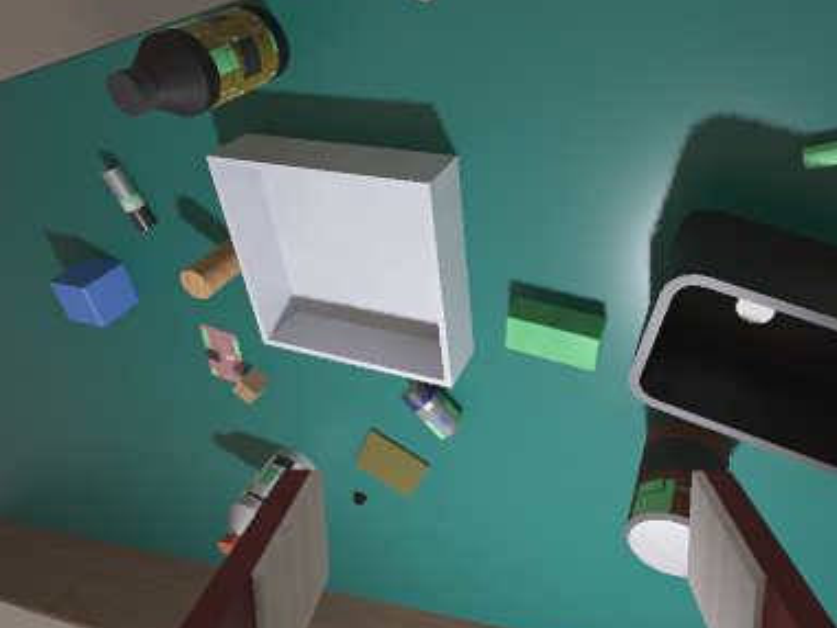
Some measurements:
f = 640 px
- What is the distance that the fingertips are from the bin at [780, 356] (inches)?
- The bin at [780, 356] sits 17.3 inches from the gripper's fingertips.
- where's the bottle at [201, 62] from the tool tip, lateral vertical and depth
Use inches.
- To bring the fingertips to the bottle at [201, 62], the gripper must move 8.3 inches to the left, 4.9 inches up and 13.4 inches forward.
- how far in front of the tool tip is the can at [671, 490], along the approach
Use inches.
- In the pointing direction, the distance still to close between the jaws and the can at [671, 490] is 13.9 inches.
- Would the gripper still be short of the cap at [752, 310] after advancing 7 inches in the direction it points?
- Yes.
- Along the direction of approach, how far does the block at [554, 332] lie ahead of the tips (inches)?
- The block at [554, 332] lies ahead of the gripper tips, along the gripper axis, by 15.8 inches.
